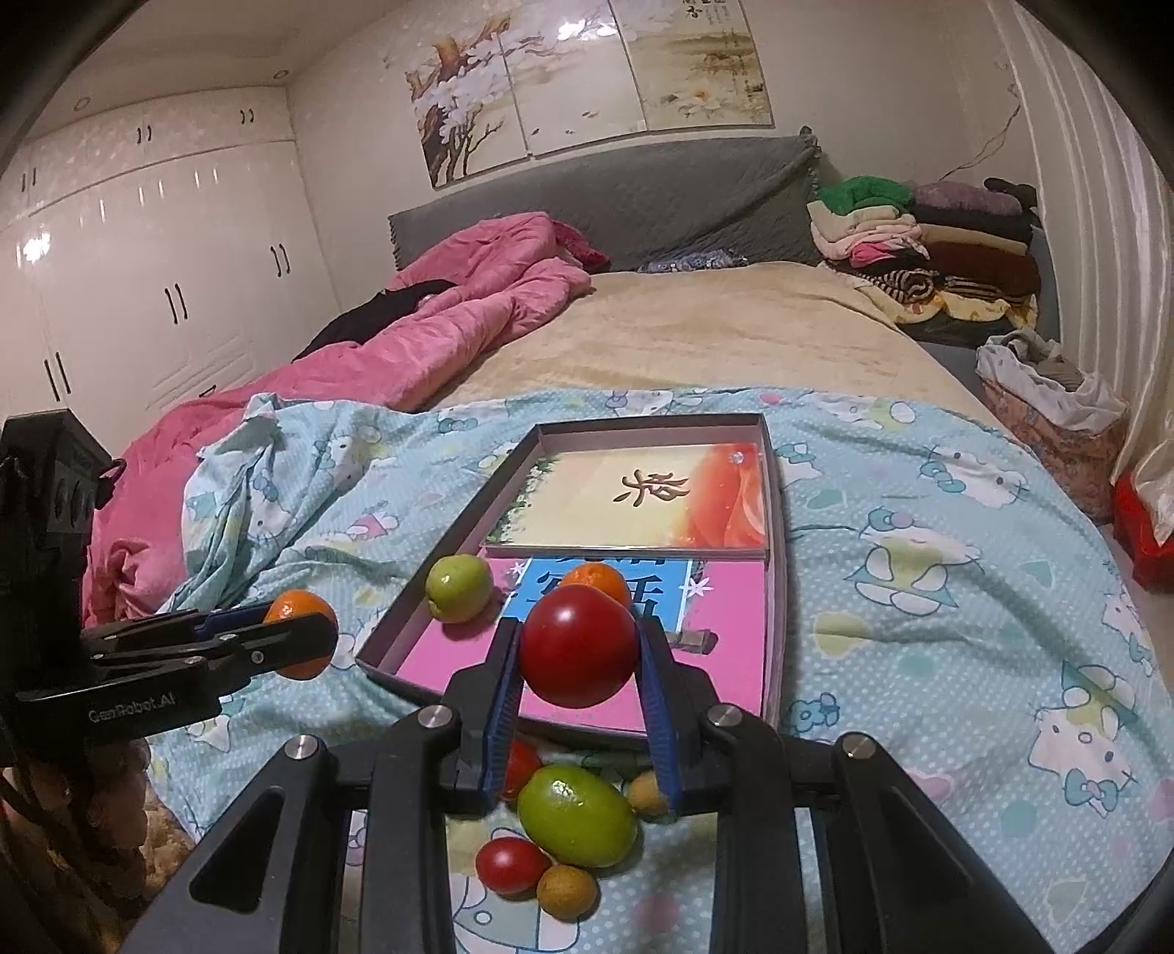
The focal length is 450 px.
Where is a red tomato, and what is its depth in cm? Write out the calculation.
Position in the image: (578, 635)
Edges: (544, 701), (610, 596)
Apparent size = √((610 - 544)² + (701 - 596)²) = 124 px
True size ≈ 3.0 cm
Distance from the camera = focal length · true size / apparent size = 450 · 3.0 / 124 = 10.9 cm
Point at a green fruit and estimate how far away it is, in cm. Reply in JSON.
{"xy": [578, 815], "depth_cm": 15.3}
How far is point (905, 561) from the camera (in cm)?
22.2
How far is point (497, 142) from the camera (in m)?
1.69
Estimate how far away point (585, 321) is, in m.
0.99
